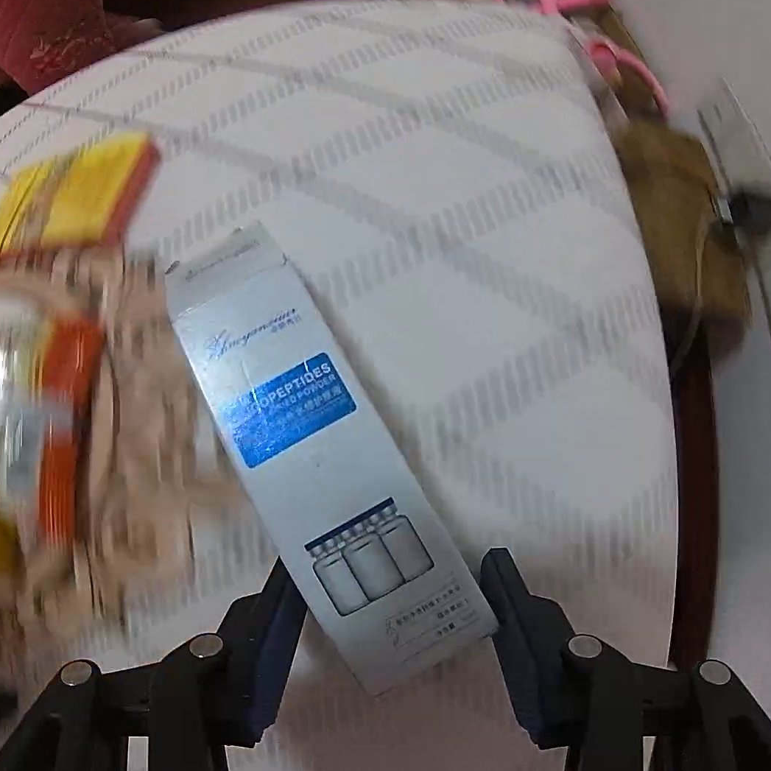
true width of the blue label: 1.6 centimeters.
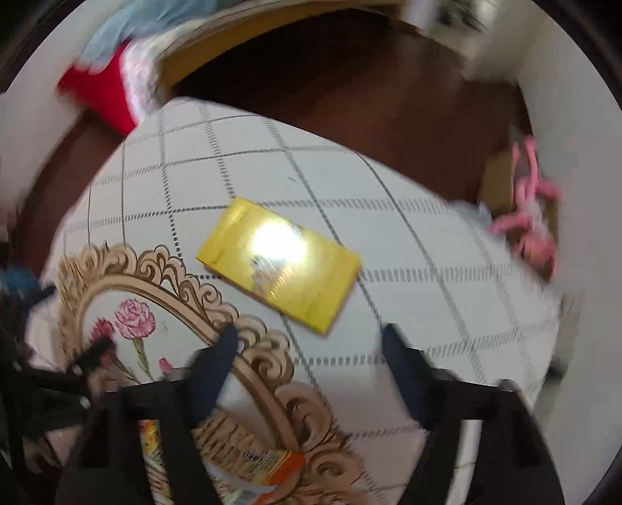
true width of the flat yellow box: 5.5 centimeters.
